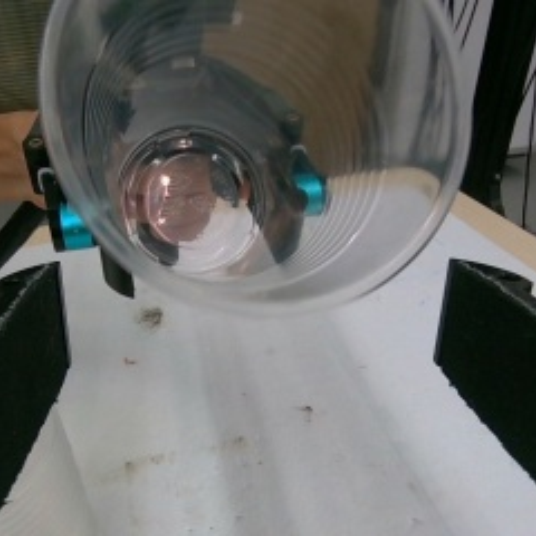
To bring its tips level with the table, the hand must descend 0.185 m.
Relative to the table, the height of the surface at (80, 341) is 0.000 m.
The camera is 0.250 m above the table.
